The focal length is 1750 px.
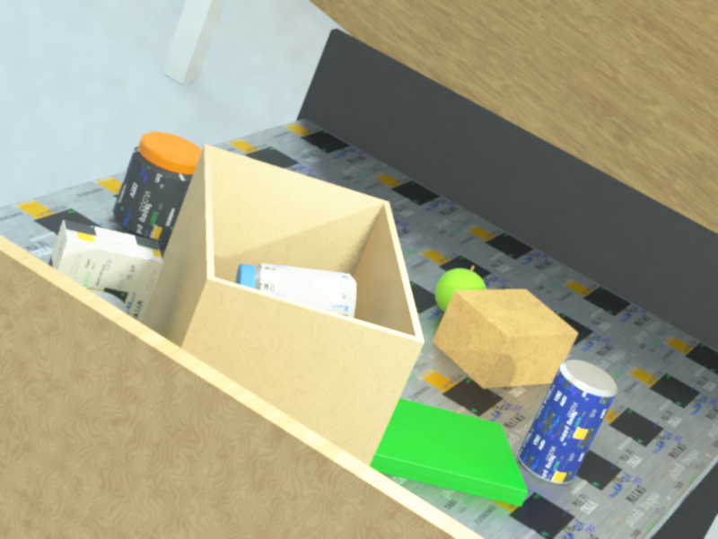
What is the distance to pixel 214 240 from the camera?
1802mm

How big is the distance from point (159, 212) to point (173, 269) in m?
0.324

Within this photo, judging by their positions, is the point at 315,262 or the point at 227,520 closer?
the point at 227,520

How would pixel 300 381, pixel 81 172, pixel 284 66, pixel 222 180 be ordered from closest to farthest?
pixel 300 381 → pixel 222 180 → pixel 81 172 → pixel 284 66

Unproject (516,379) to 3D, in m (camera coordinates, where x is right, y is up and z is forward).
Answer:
(0.185, -0.129, 2.053)

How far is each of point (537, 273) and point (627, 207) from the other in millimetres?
155

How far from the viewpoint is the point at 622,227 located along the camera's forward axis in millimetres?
2420

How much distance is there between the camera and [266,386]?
5.070ft

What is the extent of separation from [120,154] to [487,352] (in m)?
2.521

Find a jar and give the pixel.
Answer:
(156, 185)

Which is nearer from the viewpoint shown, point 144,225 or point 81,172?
point 144,225

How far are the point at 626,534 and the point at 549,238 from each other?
70.7 centimetres

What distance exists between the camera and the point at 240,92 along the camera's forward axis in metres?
5.112

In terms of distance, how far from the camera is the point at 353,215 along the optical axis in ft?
5.916

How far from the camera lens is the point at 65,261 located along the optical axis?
1.588 meters

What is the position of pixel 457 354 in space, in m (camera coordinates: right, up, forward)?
(0.115, -0.099, 2.052)

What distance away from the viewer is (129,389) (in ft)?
4.404

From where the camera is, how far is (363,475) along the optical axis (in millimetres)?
1270
